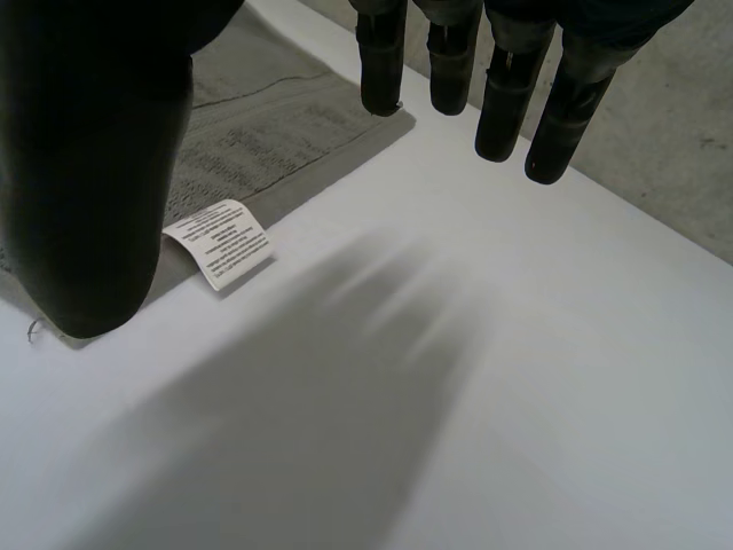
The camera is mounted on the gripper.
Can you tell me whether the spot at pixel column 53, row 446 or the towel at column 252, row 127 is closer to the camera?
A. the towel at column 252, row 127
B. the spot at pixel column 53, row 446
B

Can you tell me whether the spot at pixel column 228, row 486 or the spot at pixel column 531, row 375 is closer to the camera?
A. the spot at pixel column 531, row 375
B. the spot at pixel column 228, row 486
B

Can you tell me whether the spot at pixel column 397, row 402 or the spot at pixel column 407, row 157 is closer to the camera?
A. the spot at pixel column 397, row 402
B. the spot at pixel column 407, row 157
A

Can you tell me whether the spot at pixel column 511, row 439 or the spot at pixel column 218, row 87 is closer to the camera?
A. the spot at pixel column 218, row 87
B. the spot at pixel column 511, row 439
B

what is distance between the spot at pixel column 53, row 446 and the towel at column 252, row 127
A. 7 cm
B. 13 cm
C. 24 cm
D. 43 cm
C

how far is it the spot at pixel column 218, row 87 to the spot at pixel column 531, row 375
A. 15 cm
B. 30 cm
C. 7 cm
B

